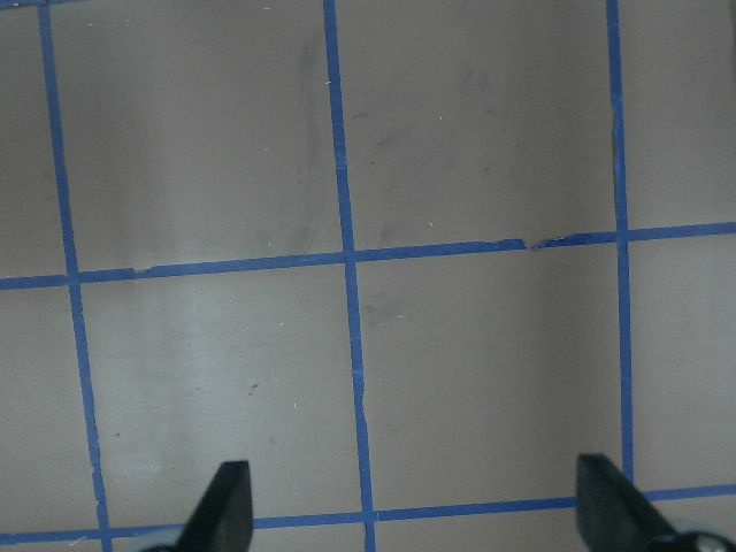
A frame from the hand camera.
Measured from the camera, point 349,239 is 0.463 m away.
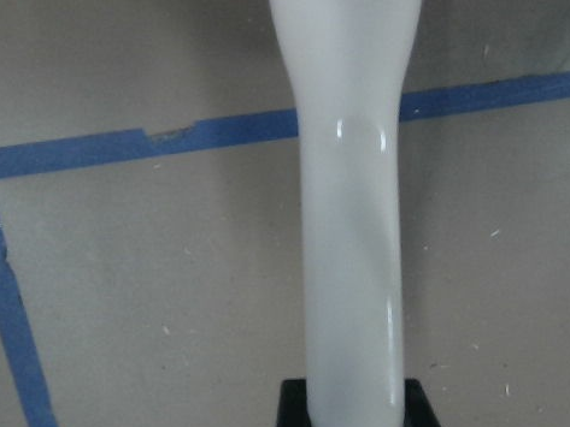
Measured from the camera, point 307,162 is 0.136 m away.
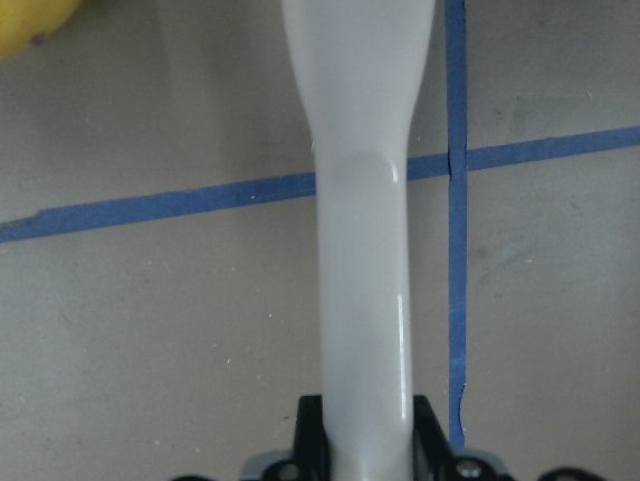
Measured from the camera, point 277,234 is 0.219 m away.
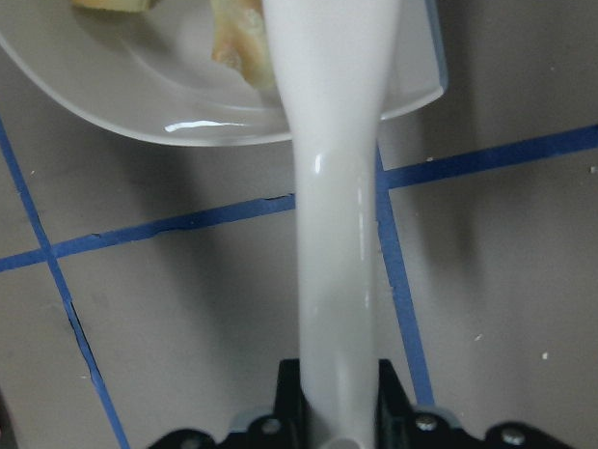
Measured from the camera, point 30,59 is 0.174 m away.
